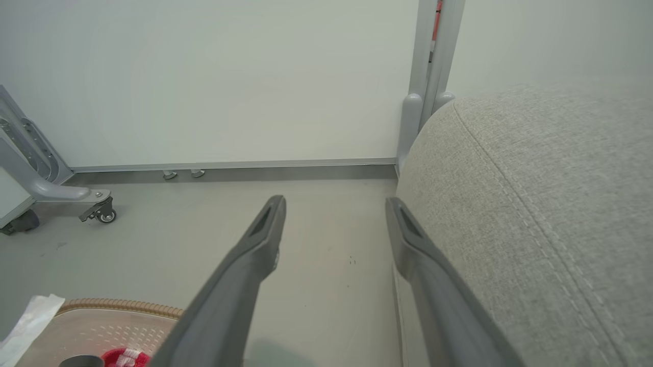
**Question:** What depth would a depth sensor at the camera report for the seat at x=535, y=204?
**Answer:** approx. 13.8 cm

**Question:** I need to know which of pixel x=256, y=132 and pixel x=470, y=43 is farther from the camera.
**Answer:** pixel x=256, y=132

**Question:** closest to cam between pixel x=276, y=172 and pixel x=556, y=290?
**Answer:** pixel x=556, y=290

**Question:** Quick one: depth of pixel x=383, y=309?
**Answer:** approx. 41.7 cm

**Question:** i need the depth for pixel x=521, y=162
**Answer:** approx. 16.1 cm

